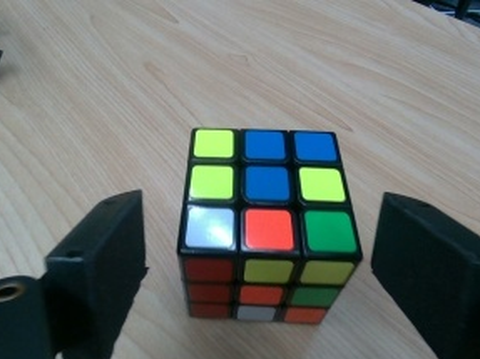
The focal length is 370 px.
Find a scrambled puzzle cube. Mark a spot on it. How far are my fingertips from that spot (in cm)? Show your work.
Where the fingertips would meet: at (252, 221), depth ≈ 11.2 cm
Scrambled puzzle cube: at (270, 252), depth ≈ 10.7 cm
Ahead = object depth − fingertip depth = 10.7 − 11.2 = -0.5 cm
Right of the fingertips ≈ 0.5 cm
Down from the fingertips ≈ 0.9 cm
Total distance = √(ahead² + right² + down²) = √((-0.5)² + 0.5² + 0.9²) = 1.1 cm
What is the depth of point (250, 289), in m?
0.124
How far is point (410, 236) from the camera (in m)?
0.074
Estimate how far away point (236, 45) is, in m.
0.283
